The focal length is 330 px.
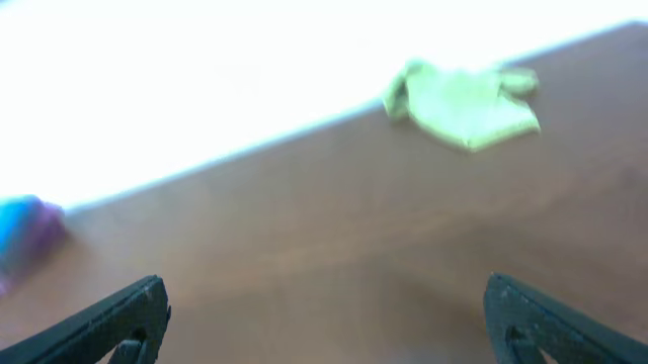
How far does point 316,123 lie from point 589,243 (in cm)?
47.1

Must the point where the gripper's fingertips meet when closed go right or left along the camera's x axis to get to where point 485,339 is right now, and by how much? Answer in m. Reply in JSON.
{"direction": "right", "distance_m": 0.127}

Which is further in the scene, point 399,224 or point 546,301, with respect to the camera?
point 399,224

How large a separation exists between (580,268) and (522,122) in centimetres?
22.5

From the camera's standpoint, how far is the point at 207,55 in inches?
22.72

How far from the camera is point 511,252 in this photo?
30.0cm

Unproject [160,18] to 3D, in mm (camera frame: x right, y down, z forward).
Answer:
(-269, -271, 545)

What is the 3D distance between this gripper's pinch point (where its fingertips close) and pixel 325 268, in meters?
0.272

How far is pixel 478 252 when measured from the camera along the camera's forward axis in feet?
1.022

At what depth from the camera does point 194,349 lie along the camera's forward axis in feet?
1.090

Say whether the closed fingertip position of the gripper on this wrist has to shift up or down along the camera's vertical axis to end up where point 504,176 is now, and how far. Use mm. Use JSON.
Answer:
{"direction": "up", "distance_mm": 40}

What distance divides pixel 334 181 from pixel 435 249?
0.192 metres

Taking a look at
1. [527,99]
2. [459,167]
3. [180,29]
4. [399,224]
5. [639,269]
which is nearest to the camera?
[639,269]

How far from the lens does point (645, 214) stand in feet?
0.936

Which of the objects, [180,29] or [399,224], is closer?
[399,224]

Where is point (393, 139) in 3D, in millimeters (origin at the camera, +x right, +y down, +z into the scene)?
(114, -66, 520)

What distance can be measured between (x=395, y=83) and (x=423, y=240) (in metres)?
0.324

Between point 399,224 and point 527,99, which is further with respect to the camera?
point 527,99

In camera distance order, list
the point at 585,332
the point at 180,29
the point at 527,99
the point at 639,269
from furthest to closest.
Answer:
the point at 180,29
the point at 527,99
the point at 639,269
the point at 585,332

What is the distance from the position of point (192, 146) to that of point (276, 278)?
406 mm

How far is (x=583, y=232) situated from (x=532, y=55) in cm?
42.8

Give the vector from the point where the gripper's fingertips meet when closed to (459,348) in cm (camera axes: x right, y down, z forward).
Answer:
(10.7, 9.5, 15.7)

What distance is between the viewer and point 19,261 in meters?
0.531

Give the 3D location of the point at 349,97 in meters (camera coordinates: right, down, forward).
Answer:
(0.055, -0.158, 0.626)

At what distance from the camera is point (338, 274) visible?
347 mm

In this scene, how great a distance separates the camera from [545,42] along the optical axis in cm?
58.2

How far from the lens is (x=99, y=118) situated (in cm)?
63.2
